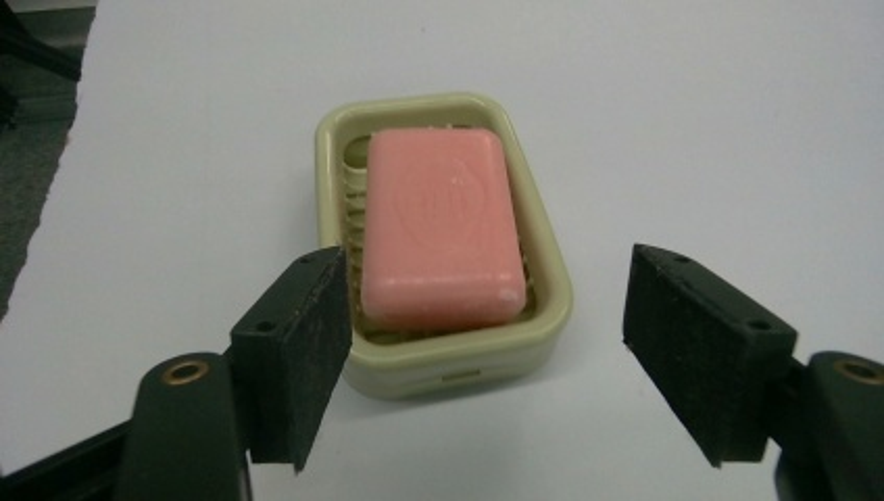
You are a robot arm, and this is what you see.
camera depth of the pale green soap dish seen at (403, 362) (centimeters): 14.4
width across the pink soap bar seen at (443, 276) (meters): 0.051
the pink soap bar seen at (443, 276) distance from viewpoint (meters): 0.143
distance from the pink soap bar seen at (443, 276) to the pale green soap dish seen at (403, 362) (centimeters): 3.0
